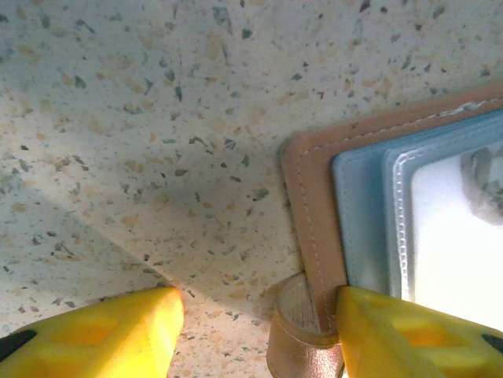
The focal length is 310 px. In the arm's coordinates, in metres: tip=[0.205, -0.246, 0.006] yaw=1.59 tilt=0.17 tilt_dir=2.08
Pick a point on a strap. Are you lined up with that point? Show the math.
Strap: pixel (301, 352)
Going straight down, the gripper lands at: (255, 300)
Gap right in the image ≈ 0.011 m
Gap up in the image ≈ -0.009 m
Image right, in the arm's axes = (cos(yaw), sin(yaw)) = (cos(1.59), sin(1.59)) = (-0.019, 1.000)
Image up, in the arm's axes = (-sin(yaw), cos(yaw)) = (-1.000, -0.019)
Move = gap right · image right + gap up · image up = 0.011 · (-0.019, 1.000) + (-0.009) · (-1.000, -0.019) = (0.009, 0.011) m
New position = tip + move = (0.205, -0.246) + (0.009, 0.011) = (0.214, -0.235) m
Length of the move = √(0.009² + 0.011²) = 0.014 m
Lined up (within 0.02 m)? 0.014 < 0.02, so yes
